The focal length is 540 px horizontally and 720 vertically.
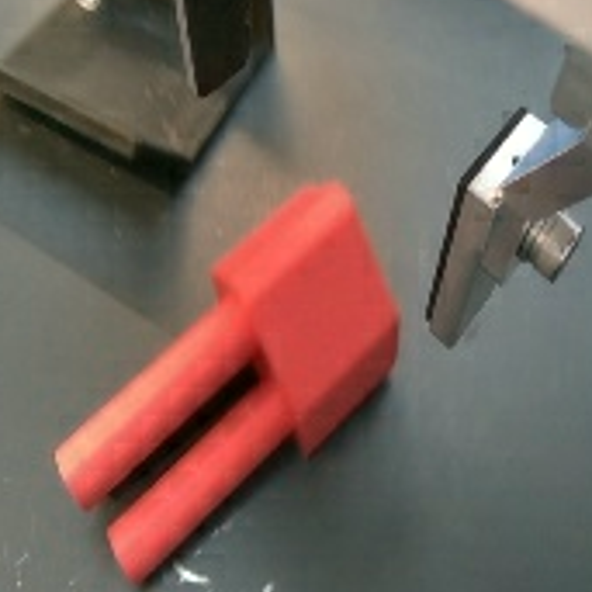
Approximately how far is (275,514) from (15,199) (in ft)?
0.526

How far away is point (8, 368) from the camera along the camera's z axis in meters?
0.204

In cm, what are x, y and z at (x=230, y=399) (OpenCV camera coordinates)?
(-2.3, 2.8, 19.5)

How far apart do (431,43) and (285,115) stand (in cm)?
8.5

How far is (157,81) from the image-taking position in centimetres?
26.1

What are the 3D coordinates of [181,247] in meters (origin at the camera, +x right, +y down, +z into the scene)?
(-0.048, -0.015, 0.226)

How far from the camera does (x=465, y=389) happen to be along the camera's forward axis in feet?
0.634

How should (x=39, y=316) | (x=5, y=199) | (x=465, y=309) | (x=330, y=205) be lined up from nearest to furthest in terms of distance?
(x=465, y=309)
(x=330, y=205)
(x=39, y=316)
(x=5, y=199)

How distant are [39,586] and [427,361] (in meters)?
0.141

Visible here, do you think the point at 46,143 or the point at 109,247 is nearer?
the point at 109,247

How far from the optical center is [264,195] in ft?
0.775

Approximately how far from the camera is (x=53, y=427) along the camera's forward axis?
7.60 inches

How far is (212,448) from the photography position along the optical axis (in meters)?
0.169

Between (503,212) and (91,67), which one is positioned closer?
(503,212)

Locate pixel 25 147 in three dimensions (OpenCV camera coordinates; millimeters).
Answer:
(-129, -53, 255)

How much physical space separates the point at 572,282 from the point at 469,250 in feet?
0.383

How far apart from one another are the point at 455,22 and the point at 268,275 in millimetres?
190

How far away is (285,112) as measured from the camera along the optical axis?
25.9 centimetres

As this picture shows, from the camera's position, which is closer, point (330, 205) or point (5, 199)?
point (330, 205)

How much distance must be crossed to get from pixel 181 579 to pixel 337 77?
0.187 metres

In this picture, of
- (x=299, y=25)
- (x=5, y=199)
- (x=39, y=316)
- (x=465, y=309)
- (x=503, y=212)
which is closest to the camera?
(x=503, y=212)

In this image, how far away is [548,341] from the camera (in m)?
0.201

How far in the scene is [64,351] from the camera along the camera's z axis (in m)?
0.206
